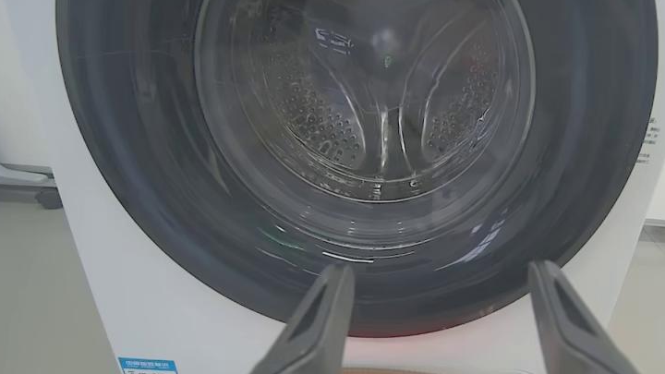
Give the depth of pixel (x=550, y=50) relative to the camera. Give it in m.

0.358 m.

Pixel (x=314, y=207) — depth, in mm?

Around 506 mm.

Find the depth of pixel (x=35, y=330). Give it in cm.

Approximately 74.4 cm.

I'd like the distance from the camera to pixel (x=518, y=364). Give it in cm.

I'd say 51.2 cm.

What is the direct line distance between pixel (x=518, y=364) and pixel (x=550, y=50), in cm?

Roughly 37.4 cm in a straight line.

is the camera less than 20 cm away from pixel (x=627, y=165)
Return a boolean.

False

